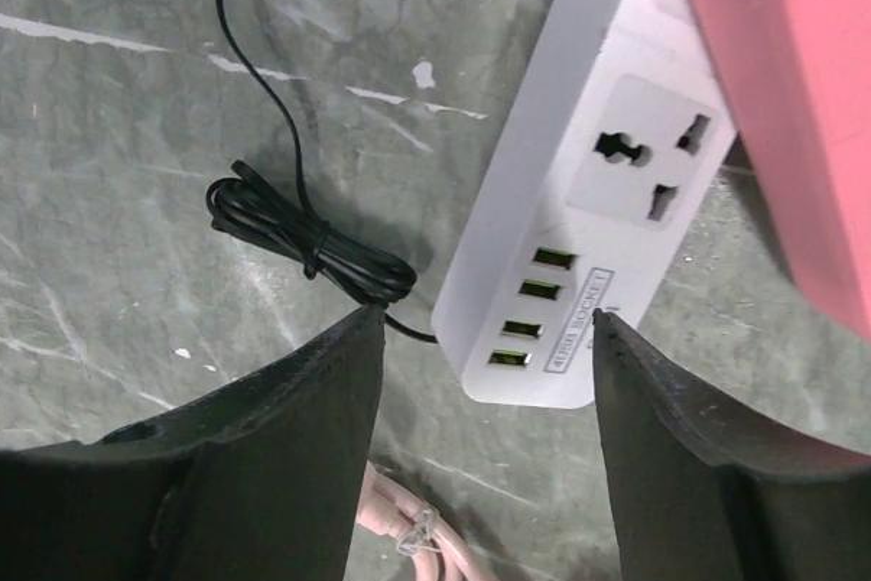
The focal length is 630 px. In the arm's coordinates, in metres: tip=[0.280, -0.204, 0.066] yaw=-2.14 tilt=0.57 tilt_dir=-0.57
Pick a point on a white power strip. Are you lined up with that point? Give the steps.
White power strip: at (618, 135)
Spot straight below the gripper: (489, 300)
Gap right in the picture ~ 0.032 m
Gap up in the picture ~ 0.042 m
Picture right, in the arm's axes = (cos(yaw), sin(yaw)) = (cos(-2.14), sin(-2.14)) = (-0.539, -0.842)
Picture up, in the arm's axes = (-sin(yaw), cos(yaw)) = (0.842, -0.539)
Move = gap right * picture right + gap up * picture up = 0.032 * (-0.539, -0.842) + 0.042 * (0.842, -0.539) = (0.018, -0.050) m
Target = tip + move = (0.280, -0.204) + (0.018, -0.050) = (0.298, -0.254) m
Distance to move = sqrt(0.018**2 + (-0.050)**2) = 0.053 m
Lined up (within 0.02 m)? 0.053 >= 0.02, so no
